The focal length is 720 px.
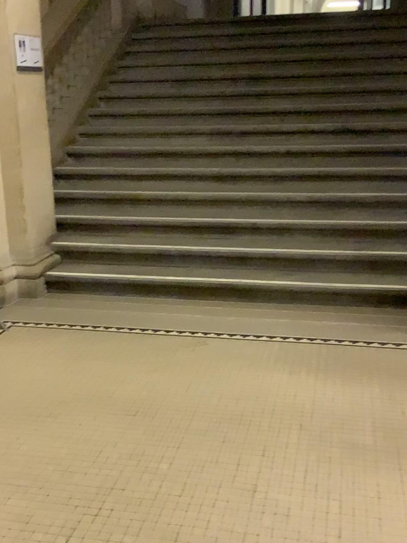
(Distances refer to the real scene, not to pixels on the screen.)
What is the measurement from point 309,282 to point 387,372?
1349 mm

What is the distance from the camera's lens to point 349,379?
367cm

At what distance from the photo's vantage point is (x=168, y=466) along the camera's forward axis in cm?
283

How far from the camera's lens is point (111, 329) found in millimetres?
4467

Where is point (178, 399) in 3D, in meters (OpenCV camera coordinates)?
(-0.12, 0.62, 3.46)

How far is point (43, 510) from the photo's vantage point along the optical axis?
99.4 inches

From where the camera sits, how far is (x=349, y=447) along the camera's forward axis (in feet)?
9.79

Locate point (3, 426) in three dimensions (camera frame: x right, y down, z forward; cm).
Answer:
(-90, 70, 318)

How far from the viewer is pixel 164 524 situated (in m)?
2.45

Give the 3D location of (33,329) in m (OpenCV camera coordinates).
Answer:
(-1.07, 0.36, 4.47)

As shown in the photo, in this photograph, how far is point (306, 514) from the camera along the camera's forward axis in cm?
251

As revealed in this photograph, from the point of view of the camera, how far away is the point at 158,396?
11.5 ft

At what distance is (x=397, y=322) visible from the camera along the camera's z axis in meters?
4.48
